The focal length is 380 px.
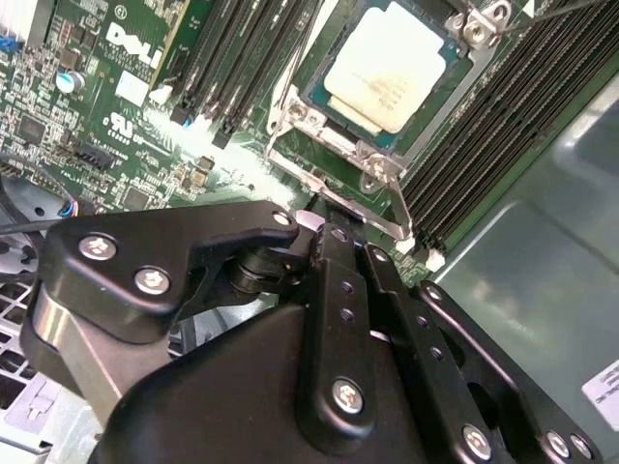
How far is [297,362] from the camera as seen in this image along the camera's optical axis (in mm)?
75

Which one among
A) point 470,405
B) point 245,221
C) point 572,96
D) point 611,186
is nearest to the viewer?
point 470,405

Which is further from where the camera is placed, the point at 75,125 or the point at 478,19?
the point at 75,125

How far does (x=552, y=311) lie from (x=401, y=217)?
0.254ft

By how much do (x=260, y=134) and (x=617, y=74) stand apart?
0.170 meters

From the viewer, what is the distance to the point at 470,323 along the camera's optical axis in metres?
0.115

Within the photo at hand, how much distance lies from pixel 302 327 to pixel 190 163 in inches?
5.51

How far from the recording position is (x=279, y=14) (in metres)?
0.165

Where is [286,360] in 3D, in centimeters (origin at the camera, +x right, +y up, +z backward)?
(-0.4, -2.6, -7.5)

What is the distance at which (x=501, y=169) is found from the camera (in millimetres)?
195

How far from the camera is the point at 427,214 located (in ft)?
0.682

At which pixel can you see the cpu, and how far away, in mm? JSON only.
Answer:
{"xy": [386, 71], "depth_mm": 170}

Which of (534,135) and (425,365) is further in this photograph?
(534,135)

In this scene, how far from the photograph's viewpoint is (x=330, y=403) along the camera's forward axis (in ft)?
0.201

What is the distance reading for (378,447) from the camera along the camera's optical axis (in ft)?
0.215

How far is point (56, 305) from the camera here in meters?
0.069

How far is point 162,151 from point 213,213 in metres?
0.111

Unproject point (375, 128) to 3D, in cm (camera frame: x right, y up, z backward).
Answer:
(3.2, 4.8, -18.2)
